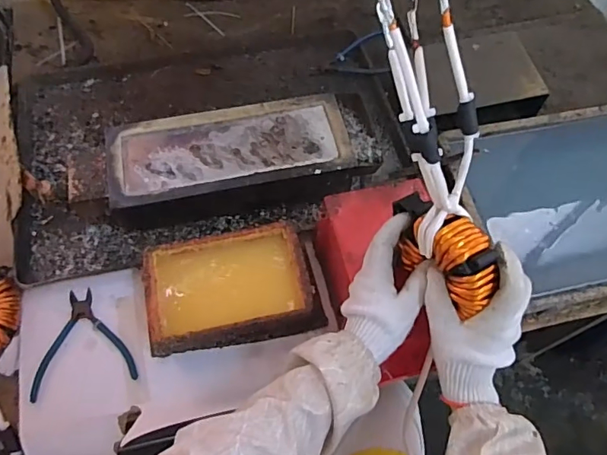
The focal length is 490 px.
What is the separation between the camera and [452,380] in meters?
0.475

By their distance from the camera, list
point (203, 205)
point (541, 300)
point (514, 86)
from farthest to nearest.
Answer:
point (514, 86) > point (203, 205) > point (541, 300)

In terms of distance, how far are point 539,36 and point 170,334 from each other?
2.853 ft

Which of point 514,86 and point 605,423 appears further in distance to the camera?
point 605,423

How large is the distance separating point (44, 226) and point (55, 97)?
0.248 metres

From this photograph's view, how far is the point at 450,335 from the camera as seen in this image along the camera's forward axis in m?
0.465

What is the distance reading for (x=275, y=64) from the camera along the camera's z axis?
2.908 ft

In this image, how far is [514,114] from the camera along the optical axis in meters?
0.821

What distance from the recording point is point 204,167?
67.7cm

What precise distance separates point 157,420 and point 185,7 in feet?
2.513

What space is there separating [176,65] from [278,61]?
18.2cm

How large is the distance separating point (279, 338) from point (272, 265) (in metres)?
0.100

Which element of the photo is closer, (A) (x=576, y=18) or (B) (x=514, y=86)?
(B) (x=514, y=86)

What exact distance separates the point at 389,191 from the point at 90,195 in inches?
15.91

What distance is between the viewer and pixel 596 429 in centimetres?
134.0

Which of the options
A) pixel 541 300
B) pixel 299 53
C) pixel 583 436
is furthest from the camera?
pixel 583 436

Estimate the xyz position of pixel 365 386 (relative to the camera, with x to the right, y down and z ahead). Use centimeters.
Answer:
(5.9, 15.2, 46.8)

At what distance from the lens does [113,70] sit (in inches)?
33.97

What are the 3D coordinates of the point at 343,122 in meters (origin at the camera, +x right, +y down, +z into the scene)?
(0.059, -0.156, 0.724)

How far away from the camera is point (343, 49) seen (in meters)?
0.873

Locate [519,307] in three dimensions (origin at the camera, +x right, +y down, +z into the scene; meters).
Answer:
(0.199, 0.073, 0.450)

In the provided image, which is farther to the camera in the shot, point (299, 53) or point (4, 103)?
point (299, 53)

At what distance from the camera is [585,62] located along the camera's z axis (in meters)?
0.908
